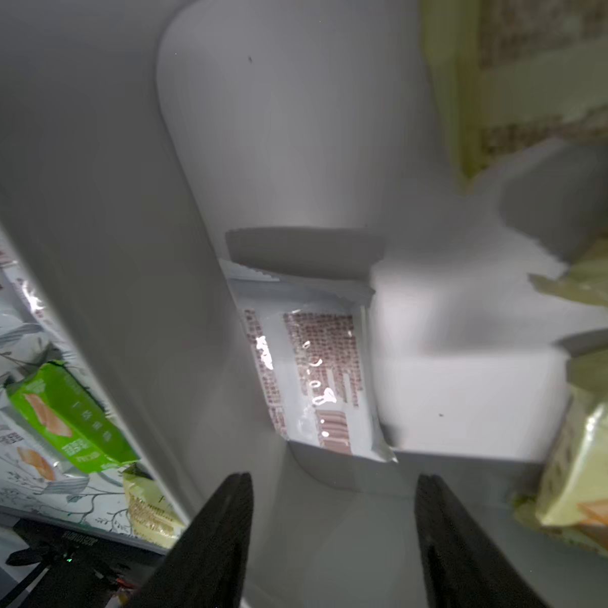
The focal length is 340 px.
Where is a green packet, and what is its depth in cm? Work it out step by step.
Position in the image: (53, 402)
Opposite edges: (30, 376), (113, 468)
Apparent size = sqrt((113 - 30)^2 + (468 - 376)^2) = 124 px
Physical size ≈ 6.6 cm
Distance = focal length * physical size / apparent size = 340 * 6.6 / 124 = 18.1 cm
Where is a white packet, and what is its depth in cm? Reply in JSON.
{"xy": [303, 317], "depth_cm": 10.4}
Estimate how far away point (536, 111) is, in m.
0.064
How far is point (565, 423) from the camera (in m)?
0.105
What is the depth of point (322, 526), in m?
0.152
